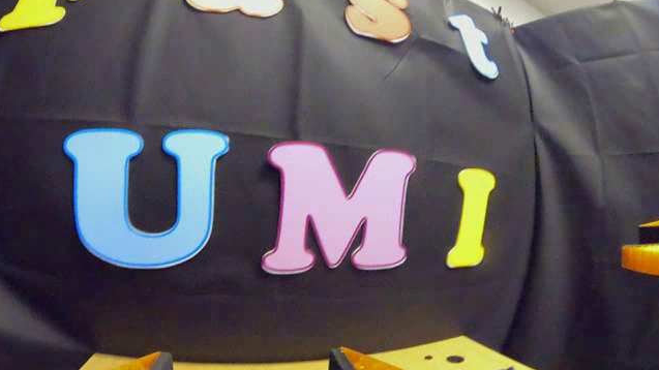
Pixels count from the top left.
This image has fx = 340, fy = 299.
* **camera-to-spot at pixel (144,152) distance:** 20.8 inches
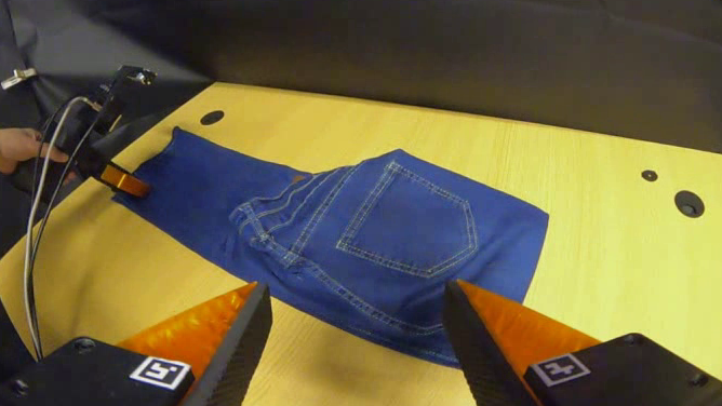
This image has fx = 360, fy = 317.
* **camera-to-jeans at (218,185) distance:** 20.1 inches
